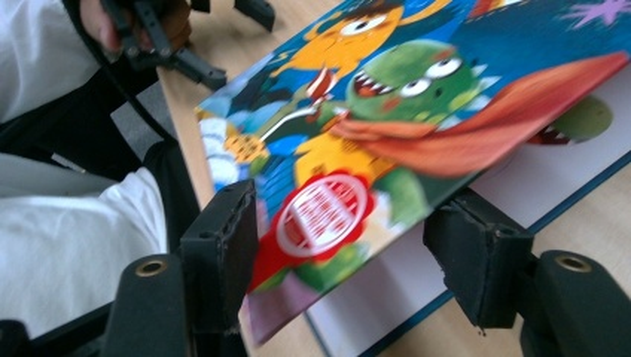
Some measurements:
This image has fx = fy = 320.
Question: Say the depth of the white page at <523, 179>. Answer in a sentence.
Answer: The distance between the lens and the white page at <523, 179> is 146 mm.

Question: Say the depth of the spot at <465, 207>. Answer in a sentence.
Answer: The distance between the lens and the spot at <465, 207> is 79 mm.

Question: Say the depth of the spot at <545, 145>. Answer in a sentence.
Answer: The distance between the lens and the spot at <545, 145> is 151 mm.

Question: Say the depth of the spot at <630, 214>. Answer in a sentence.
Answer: The distance between the lens and the spot at <630, 214> is 125 mm.

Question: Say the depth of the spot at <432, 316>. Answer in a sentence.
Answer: The distance between the lens and the spot at <432, 316> is 131 mm.

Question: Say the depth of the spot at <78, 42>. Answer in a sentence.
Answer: The distance between the lens and the spot at <78, 42> is 322 mm.

